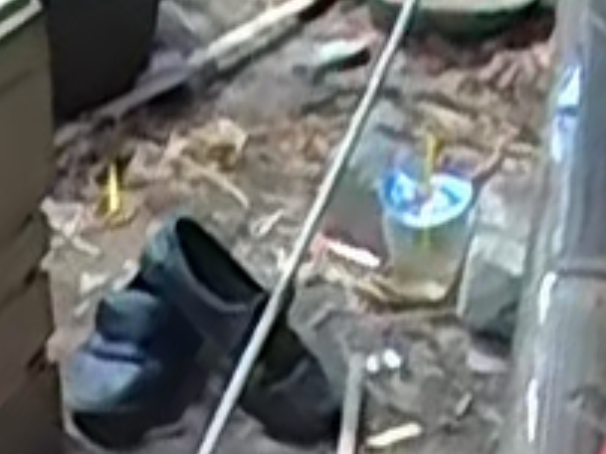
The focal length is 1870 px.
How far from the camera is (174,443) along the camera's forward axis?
163.7cm

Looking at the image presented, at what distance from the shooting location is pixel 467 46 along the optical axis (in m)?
2.238

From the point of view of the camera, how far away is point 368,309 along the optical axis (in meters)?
1.841

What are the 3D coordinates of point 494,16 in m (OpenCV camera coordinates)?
(0.219, -0.242, 2.218)

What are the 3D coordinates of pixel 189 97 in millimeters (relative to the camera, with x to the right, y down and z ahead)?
(-130, -149, 2159)

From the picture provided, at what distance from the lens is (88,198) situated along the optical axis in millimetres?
1960

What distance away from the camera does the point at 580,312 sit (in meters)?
0.855

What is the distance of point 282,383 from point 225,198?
0.356 m

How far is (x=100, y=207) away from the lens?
1978mm

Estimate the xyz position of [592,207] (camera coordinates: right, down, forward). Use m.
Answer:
(0.141, -0.009, 0.942)

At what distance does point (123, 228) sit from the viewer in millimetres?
1957

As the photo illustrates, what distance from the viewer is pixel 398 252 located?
6.116 feet

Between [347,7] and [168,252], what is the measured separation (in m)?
0.728

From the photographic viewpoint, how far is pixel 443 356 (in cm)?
180.3

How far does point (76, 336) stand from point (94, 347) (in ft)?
0.187
